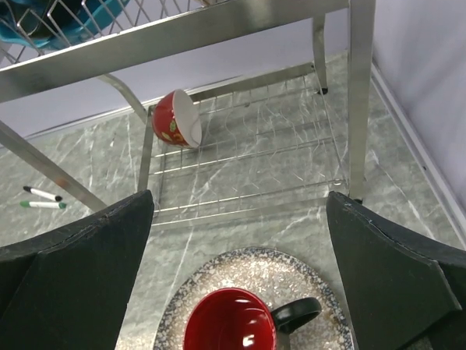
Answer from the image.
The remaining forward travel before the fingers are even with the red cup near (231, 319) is 0.02 m.
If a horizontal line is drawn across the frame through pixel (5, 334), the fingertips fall above it.
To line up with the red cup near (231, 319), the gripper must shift left.
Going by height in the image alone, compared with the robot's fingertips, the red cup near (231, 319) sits lower.
